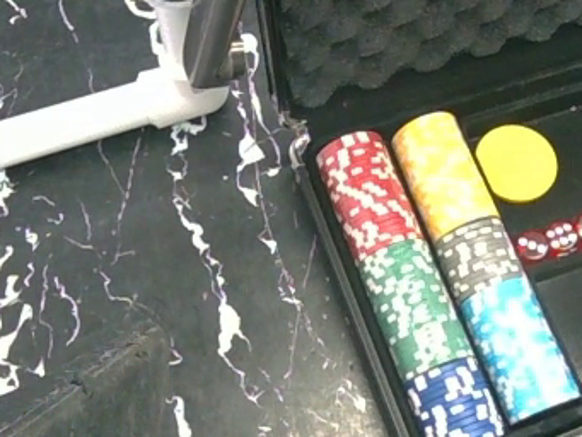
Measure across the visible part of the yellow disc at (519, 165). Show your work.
True size ≈ 4.9 cm
Opposite edges: (501, 127), (536, 199)
Size in pixels = √((536 − 501)² + (199 − 127)²) = 80 px
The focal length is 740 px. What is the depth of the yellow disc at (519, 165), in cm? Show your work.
Distance = focal length × true size / size in pixels = 740 × 4.9 / 80 = 45.3 cm
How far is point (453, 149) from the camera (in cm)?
40.2
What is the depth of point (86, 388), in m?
0.11
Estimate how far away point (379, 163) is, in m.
0.40
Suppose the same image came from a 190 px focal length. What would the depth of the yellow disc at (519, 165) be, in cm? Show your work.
Distance = focal length × true size / size in pixels = 190 × 4.9 / 80 = 11.6 cm
